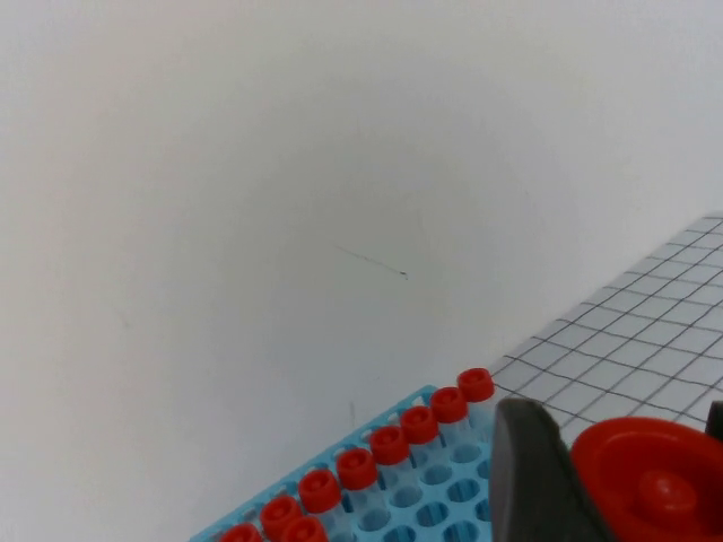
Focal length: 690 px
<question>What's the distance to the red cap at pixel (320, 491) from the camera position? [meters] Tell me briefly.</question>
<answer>The z-distance from the camera to the red cap at pixel (320, 491) is 0.473 m.</answer>
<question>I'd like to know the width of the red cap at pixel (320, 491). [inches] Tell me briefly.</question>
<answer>Edge to edge, the red cap at pixel (320, 491) spans 1.0 in.</answer>
